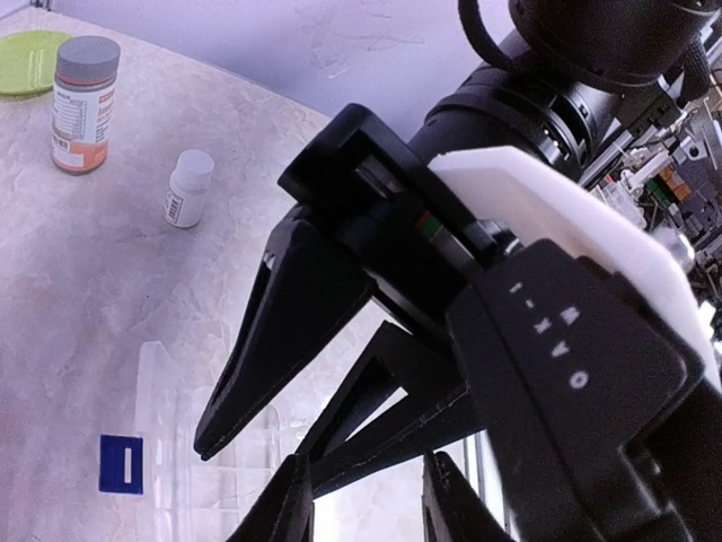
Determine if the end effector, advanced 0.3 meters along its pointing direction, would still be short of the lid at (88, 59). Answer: Nope
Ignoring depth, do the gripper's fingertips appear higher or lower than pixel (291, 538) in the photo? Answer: Higher
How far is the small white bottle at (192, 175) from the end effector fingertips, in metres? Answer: About 0.248 meters
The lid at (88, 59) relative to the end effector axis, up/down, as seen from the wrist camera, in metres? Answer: 0.131 meters up
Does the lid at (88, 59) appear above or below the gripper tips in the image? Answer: Above
